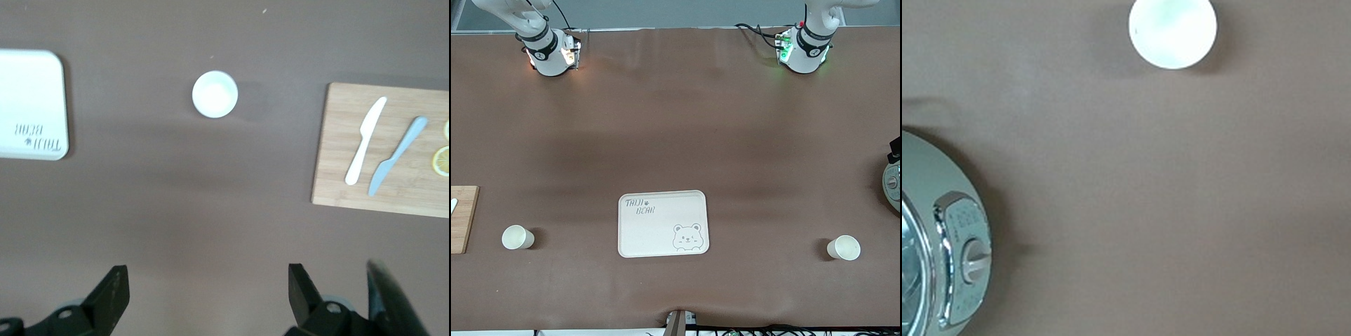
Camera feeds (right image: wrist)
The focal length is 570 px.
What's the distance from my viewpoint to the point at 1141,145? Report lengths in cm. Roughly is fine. Measured from the camera, the point at 1141,145 is 60 cm away.
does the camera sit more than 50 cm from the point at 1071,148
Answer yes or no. yes
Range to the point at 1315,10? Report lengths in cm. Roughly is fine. In camera coordinates, the point at 1315,10 has a depth of 56 cm.
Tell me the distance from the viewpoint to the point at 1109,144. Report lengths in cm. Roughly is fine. Seen from the camera, the point at 1109,144 lies at a depth of 61 cm.
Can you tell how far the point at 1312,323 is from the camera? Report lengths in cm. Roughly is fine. In camera coordinates, the point at 1312,323 has a depth of 59 cm.
